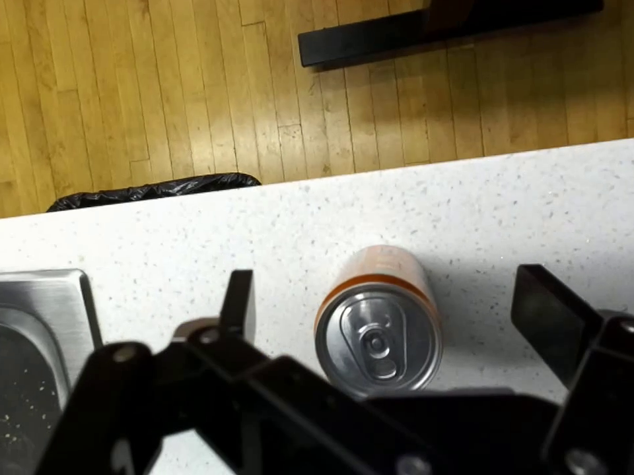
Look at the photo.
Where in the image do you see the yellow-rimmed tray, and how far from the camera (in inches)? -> not visible
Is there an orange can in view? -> yes
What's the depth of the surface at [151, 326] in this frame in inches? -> roughly 13.0 inches
